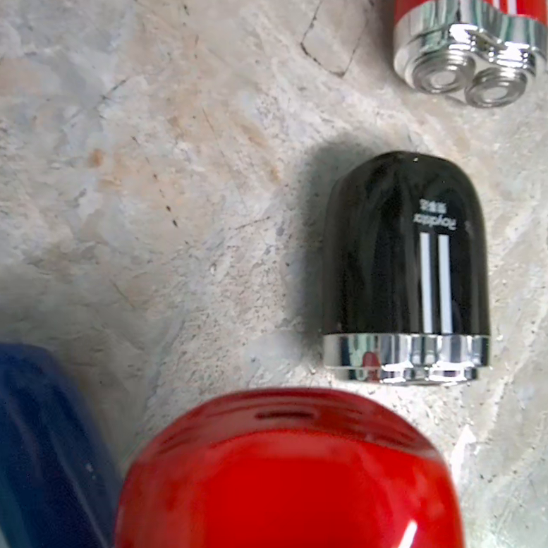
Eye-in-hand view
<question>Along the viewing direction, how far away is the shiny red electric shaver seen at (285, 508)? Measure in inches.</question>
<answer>About 2.3 in from the camera.</answer>
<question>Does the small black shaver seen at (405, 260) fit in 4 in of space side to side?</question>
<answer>yes</answer>
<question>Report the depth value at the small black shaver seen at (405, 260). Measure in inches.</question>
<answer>Somewhere near 5.4 in.</answer>
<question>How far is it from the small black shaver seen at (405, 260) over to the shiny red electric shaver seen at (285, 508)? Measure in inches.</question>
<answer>3.6 in</answer>
